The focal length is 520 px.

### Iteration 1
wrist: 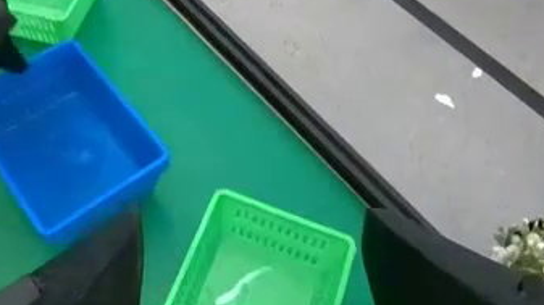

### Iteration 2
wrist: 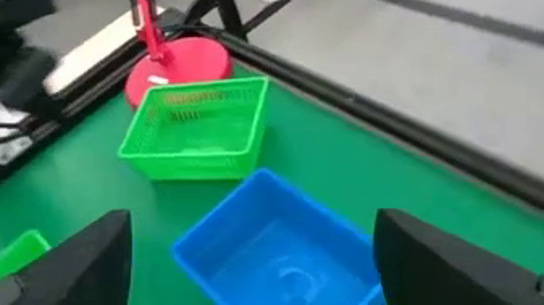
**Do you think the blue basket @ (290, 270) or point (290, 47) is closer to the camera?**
Of the blue basket @ (290, 270) and point (290, 47), the one in front from the camera's view is the blue basket @ (290, 270).

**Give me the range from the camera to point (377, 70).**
In this image, the depth of point (377, 70) is roughly 191 cm.

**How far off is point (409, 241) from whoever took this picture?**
The depth of point (409, 241) is 10 cm.

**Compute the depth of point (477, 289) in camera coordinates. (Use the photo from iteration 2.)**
From the lens, point (477, 289) is about 8 cm away.

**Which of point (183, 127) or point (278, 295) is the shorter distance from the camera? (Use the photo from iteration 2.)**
Between point (278, 295) and point (183, 127), the nearer to the camera turns out to be point (278, 295).

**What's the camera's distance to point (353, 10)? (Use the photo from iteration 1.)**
Point (353, 10) sits 183 cm from the camera.

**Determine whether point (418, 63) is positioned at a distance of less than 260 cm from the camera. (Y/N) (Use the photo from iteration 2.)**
Y

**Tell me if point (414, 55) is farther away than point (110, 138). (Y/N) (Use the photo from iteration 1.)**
Y

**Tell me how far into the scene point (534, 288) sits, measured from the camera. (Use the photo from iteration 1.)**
Point (534, 288) appears at a camera distance of 8 cm.

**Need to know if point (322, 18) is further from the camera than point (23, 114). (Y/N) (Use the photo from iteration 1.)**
Y

